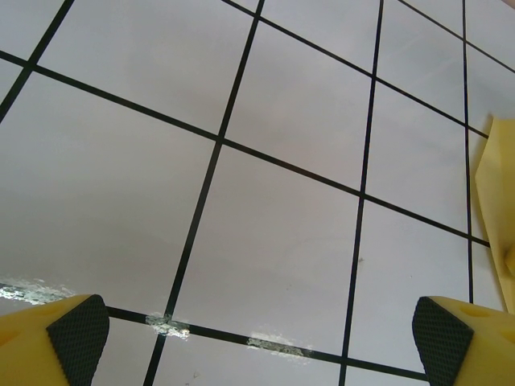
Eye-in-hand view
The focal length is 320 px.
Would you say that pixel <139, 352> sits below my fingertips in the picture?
Yes.

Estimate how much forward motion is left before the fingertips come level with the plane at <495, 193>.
Approx. 166 mm.

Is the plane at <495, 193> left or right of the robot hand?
My answer: right.

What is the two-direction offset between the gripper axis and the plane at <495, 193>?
The gripper should go 195 mm right and 42 mm down.

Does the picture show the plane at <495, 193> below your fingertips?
No.

